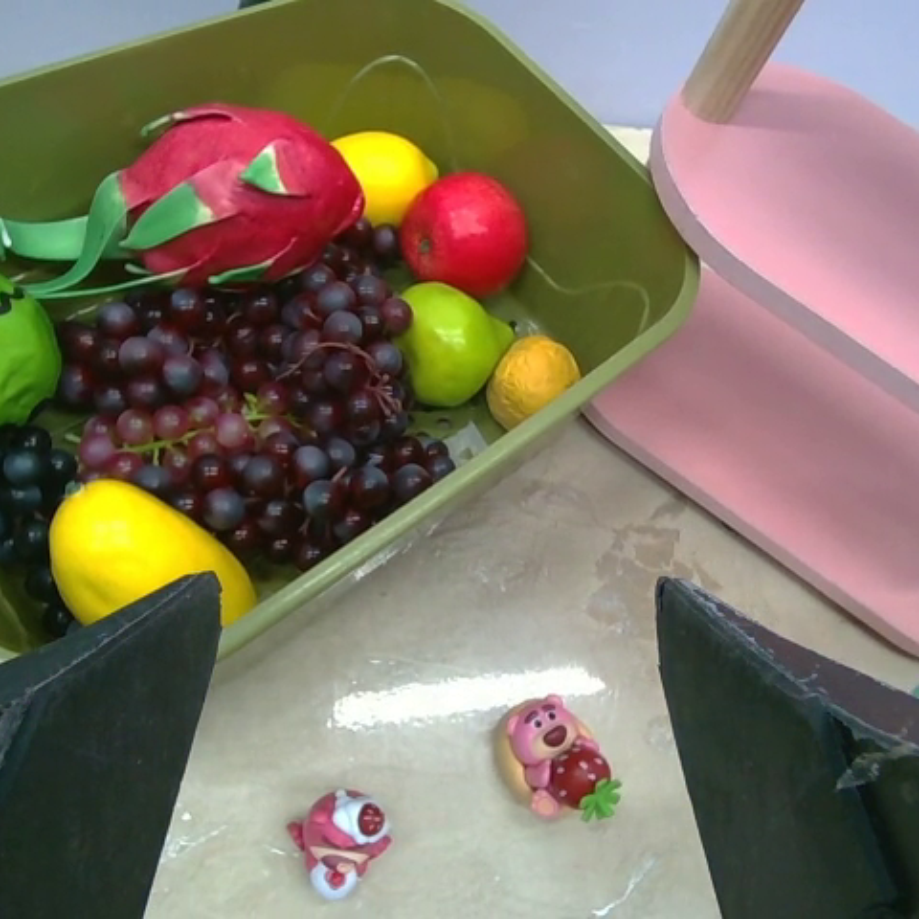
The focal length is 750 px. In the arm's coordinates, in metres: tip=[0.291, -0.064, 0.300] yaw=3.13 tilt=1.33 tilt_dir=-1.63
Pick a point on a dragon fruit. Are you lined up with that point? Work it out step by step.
Dragon fruit: at (240, 192)
Spot straight below the gripper: (347, 755)
Error right in the picture ≈ -0.079 m
Error up in the picture ≈ 0.239 m
Picture right, in the arm's axes = (cos(yaw), sin(yaw)) = (cos(3.13), sin(3.13)) = (-1.000, 0.012)
Picture up, in the arm's axes = (-sin(yaw), cos(yaw)) = (-0.012, -1.000)
Move = error right · picture right + error up · picture up = -0.079 · (-1.000, 0.012) + 0.239 · (-0.012, -1.000) = (0.076, -0.240) m
Target = tip + move = (0.291, -0.064) + (0.076, -0.240) = (0.367, -0.304) m
Length of the move = √(0.076² + (-0.240)²) = 0.252 m
Lined up (within 0.02 m)? 0.252 ≥ 0.02, so no
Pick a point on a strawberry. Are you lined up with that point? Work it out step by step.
Strawberry: at (581, 776)
Spot straight below the gripper: (347, 755)
Error right in the picture ≈ 0.113 m
Error up in the picture ≈ -0.014 m
Picture right, in the arm's axes = (cos(yaw), sin(yaw)) = (cos(3.13), sin(3.13)) = (-1.000, 0.012)
Picture up, in the arm's axes = (-sin(yaw), cos(yaw)) = (-0.012, -1.000)
Move = error right · picture right + error up · picture up = 0.113 · (-1.000, 0.012) + (-0.014) · (-0.012, -1.000) = (-0.113, 0.015) m
Target = tip + move = (0.291, -0.064) + (-0.113, 0.015) = (0.178, -0.049) m
Length of the move = √((-0.113)² + 0.015²) = 0.114 m
Lined up (within 0.02 m)? 0.114 ≥ 0.02, so no
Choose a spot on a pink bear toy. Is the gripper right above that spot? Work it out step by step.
Pink bear toy: at (341, 833)
Spot straight below the gripper: (347, 755)
Error right in the picture ≈ -0.004 m
Error up in the picture ≈ -0.040 m
Picture right, in the arm's axes = (cos(yaw), sin(yaw)) = (cos(3.13), sin(3.13)) = (-1.000, 0.012)
Picture up, in the arm's axes = (-sin(yaw), cos(yaw)) = (-0.012, -1.000)
Move = error right · picture right + error up · picture up = -0.004 · (-1.000, 0.012) + (-0.040) · (-0.012, -1.000) = (0.004, 0.040) m
Target = tip + move = (0.291, -0.064) + (0.004, 0.040) = (0.295, -0.024) m
Length of the move = √(0.004² + 0.040²) = 0.040 m
Lined up (within 0.02 m)? 0.040 ≥ 0.02, so no
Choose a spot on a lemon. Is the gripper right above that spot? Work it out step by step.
Lemon: at (389, 163)
Spot straight below the gripper: (347, 755)
Error right in the picture ≈ -0.005 m, ignoring height (the point only appears right of the landing spot because of the viewpoint)
Error up in the picture ≈ 0.340 m
Picture right, in the arm's axes = (cos(yaw), sin(yaw)) = (cos(3.13), sin(3.13)) = (-1.000, 0.012)
Picture up, in the arm's axes = (-sin(yaw), cos(yaw)) = (-0.012, -1.000)
Move = error right · picture right + error up · picture up = -0.005 · (-1.000, 0.012) + 0.340 · (-0.012, -1.000) = (0.001, -0.340) m
Target = tip + move = (0.291, -0.064) + (0.001, -0.340) = (0.292, -0.404) m
Length of the move = √(0.001² + (-0.340)²) = 0.340 m
Lined up (within 0.02 m)? 0.340 ≥ 0.02, so no
